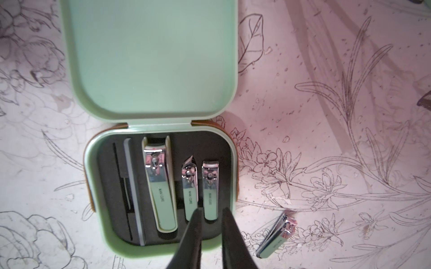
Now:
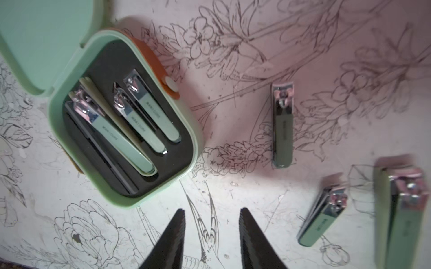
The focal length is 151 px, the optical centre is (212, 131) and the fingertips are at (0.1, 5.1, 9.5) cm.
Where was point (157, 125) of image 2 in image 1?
[202, 205]
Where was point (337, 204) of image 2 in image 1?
out of view
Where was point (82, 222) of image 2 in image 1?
[15, 236]
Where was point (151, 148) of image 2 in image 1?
[185, 216]
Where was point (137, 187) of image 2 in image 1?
[146, 239]
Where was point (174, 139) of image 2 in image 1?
[209, 219]
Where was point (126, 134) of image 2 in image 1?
[173, 199]
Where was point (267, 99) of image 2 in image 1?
[276, 218]
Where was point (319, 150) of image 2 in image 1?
[281, 254]
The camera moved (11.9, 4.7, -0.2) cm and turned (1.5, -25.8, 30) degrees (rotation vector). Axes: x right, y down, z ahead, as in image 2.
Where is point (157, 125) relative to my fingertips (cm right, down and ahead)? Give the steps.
In image 1: (202, 205)
Lens distortion: small
With the camera's turn undone = (202, 205) rotated by (-1.5, 25.8, -30) degrees = (318, 196)
Disparity in x = 318 − 157 = 161 px
Pixels from centre = 318 − 212 = 106 px
Depth = (focal length × move right − pixels from centre × move ahead) ÷ disparity = (151 × 11.9 − 106 × (-0.2)) ÷ 161 = (1796.9 − (-21.2)) ÷ 161 = 1818.1 ÷ 161 = 11.3 cm
Right of the camera = (x − centre x) × depth ÷ focal length = (157 − 212) × 11.3 ÷ 151 = -4.1 cm
Down from the camera = (y − centre y) × depth ÷ focal length = (125 − 131) × 11.3 ÷ 151 = -0.4 cm
From the fingertips = (right, down, depth) − fingertips = (-4.1, -0.4, 11.3) − (0.1, 5.1, 9.5) = (-4.2, -5.5, 1.8) cm
Between the fingers? no
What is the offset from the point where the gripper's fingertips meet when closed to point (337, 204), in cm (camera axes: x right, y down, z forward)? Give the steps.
In image 1: out of view, so can't triangulate
Depth by eye ≈ 10.1 cm
Right of the camera ≈ 8.4 cm
Down from the camera ≈ 4.6 cm
From the fingertips = (right, down, depth) − fingertips = (8.4, 4.6, 10.1) − (0.1, 5.1, 9.5) = (8.3, -0.5, 0.6) cm
Between the fingers? no
